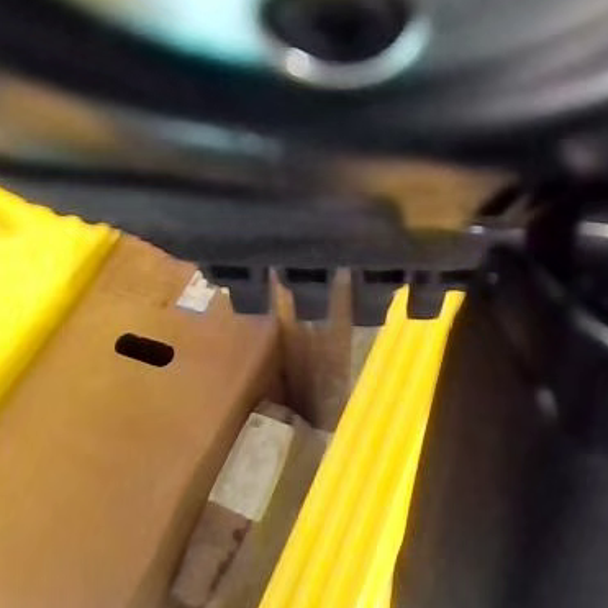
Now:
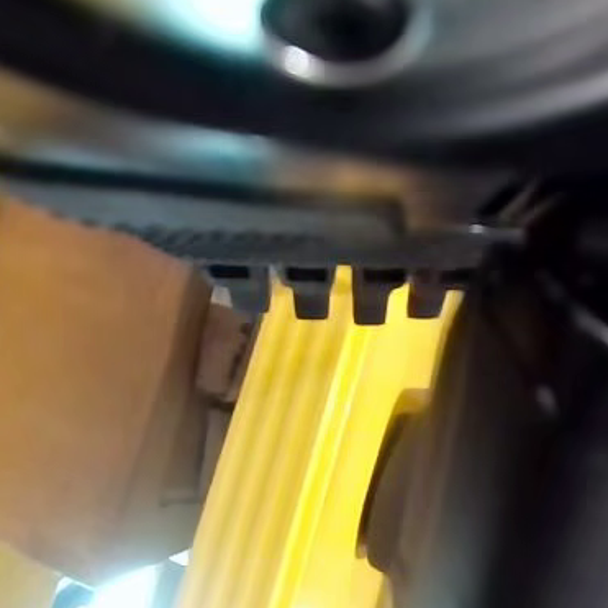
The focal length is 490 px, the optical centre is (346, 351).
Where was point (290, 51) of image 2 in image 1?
moved
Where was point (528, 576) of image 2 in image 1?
on the gripper
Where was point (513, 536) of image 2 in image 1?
on the gripper
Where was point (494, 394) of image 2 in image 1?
on the gripper
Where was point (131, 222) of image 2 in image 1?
on the gripper
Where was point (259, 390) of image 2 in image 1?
out of view
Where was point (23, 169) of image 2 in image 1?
on the gripper
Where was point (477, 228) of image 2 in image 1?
on the gripper
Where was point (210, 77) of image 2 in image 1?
on the gripper
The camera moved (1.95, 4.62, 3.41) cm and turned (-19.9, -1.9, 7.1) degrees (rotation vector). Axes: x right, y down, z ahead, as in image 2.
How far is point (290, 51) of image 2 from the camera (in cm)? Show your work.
Same point in image 1: it moved, so can't triangulate
Estimated depth ~ 4.0 cm
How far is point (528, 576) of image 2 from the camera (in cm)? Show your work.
Same point in image 1: it moves with the camera, so can't triangulate
Estimated depth ~ 5.1 cm
